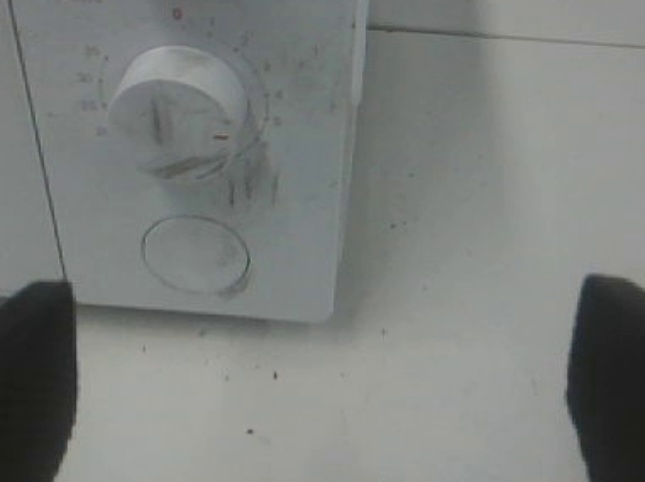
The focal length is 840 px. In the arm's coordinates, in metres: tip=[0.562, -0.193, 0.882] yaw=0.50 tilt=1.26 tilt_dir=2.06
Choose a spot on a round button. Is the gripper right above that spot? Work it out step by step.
Round button: at (193, 249)
Where the gripper would land: below the image
Error right in the image ≈ -0.034 m
Error up in the image ≈ 0.118 m
Image right, in the arm's axes = (cos(yaw), sin(yaw)) = (cos(0.50), sin(0.50)) = (0.878, 0.479)
Image up, in the arm's axes = (-sin(yaw), cos(yaw)) = (-0.479, 0.878)
Move = error right × image right + error up × image up = -0.034 × (0.878, 0.479) + 0.118 × (-0.479, 0.878) = (-0.086, 0.087) m
Goal = tip + move = (0.562, -0.193) + (-0.086, 0.087) = (0.476, -0.106) m
Distance to move = √((-0.086)² + 0.087²) = 0.122 m
Lined up (within 0.02 m)? 0.122 ≥ 0.02, so no
